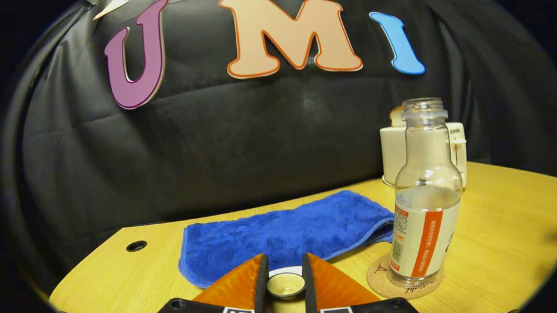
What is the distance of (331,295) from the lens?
0.249 feet

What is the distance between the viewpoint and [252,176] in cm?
45.7

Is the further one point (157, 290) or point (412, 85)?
point (412, 85)

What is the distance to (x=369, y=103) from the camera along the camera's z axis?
1.494 feet

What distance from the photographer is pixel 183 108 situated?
15.65 inches

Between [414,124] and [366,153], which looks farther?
[366,153]

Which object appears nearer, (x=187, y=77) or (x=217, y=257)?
(x=217, y=257)

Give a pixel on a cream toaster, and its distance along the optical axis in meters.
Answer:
[456,149], 0.261 meters

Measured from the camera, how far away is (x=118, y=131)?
385mm

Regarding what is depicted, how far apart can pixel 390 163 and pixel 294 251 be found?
348 mm

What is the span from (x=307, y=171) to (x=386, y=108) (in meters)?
0.29

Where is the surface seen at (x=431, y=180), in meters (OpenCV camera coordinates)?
(0.113, 0.017, 0.116)

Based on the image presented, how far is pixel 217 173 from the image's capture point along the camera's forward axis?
44.4 cm

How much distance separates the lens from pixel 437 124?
0.373 feet

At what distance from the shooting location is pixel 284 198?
484 mm

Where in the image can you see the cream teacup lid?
[286,285]

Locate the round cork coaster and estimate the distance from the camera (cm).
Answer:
(383, 280), 14.9 cm

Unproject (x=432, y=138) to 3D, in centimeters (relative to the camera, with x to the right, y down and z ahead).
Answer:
(11.4, -1.8, 11.7)

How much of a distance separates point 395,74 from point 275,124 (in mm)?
385

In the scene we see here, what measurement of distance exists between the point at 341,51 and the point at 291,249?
49.3 cm

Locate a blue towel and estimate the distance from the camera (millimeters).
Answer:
(286, 235), 248 millimeters
